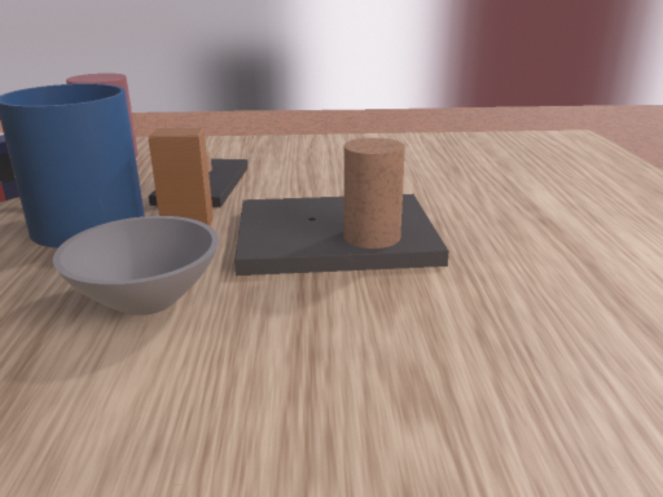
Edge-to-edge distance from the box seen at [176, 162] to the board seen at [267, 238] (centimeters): 2
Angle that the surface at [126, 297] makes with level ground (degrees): 56
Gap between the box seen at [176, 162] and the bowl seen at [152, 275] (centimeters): 5
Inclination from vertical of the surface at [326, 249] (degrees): 89
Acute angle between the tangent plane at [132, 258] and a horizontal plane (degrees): 49
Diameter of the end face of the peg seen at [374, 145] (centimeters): 4
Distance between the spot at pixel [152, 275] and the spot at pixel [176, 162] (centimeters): 9
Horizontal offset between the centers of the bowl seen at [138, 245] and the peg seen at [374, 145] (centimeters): 15
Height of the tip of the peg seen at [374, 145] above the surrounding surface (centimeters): 6
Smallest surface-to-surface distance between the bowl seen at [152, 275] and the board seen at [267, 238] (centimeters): 2
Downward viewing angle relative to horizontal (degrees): 26
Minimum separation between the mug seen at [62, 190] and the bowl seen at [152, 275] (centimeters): 5
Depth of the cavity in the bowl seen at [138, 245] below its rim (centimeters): 3
